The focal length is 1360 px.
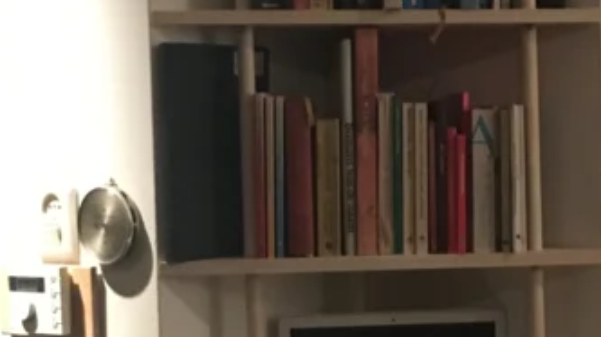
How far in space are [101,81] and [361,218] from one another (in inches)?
16.1

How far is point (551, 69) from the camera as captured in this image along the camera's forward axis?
1985 millimetres

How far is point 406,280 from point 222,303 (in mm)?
313

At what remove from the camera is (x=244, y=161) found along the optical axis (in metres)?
1.86

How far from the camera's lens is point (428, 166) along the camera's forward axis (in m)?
1.90

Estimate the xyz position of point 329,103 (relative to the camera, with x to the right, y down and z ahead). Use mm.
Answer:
(44, -97, 2029)

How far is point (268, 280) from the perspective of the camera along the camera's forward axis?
1954mm

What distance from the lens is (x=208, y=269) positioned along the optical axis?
183cm

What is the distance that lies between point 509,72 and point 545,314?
0.36 m

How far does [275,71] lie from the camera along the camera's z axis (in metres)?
1.99

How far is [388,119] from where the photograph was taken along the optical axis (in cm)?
188

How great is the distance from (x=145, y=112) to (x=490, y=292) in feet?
1.89

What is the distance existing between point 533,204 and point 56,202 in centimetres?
68

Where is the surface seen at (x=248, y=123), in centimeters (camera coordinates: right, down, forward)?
(-7, -6, 185)

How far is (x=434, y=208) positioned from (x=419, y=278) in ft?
0.68

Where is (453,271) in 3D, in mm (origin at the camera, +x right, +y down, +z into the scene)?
(232, 155, 2037)

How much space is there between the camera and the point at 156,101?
6.07 ft

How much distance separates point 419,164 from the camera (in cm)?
189
